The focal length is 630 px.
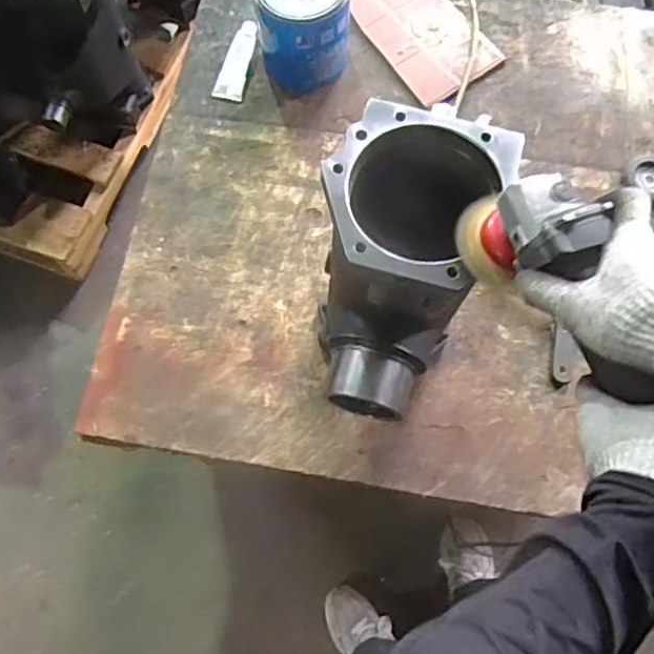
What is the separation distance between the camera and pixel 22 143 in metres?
1.438

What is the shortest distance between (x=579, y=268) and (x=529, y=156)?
68.8cm

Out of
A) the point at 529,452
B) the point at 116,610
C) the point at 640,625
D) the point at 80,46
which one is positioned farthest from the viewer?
the point at 116,610

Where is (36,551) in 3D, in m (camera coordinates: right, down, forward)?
(-0.612, 0.472, 1.312)

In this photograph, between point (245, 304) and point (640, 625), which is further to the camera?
point (245, 304)

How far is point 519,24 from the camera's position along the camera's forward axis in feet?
3.720

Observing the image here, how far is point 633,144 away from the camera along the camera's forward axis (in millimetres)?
1062

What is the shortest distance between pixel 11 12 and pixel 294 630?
1.338 metres

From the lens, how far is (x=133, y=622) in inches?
49.33

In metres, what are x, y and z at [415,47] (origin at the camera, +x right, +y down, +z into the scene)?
(0.154, -0.486, 1.095)

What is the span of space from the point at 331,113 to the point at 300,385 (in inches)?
18.77

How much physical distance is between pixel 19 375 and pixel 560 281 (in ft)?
4.347

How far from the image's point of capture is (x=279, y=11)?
3.103ft

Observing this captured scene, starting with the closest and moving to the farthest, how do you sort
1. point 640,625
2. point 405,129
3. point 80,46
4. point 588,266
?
point 640,625, point 588,266, point 405,129, point 80,46

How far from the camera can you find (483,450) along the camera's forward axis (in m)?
0.906

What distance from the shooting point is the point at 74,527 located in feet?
4.211

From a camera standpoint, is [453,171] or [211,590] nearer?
[453,171]

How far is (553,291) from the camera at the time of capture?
1.440ft

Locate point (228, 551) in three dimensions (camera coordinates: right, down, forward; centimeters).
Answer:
(-21.0, 47.7, 134.2)

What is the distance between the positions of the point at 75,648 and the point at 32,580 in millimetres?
163

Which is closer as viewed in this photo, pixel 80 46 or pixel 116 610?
pixel 80 46

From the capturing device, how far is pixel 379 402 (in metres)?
0.691

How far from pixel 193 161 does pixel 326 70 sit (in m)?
0.268
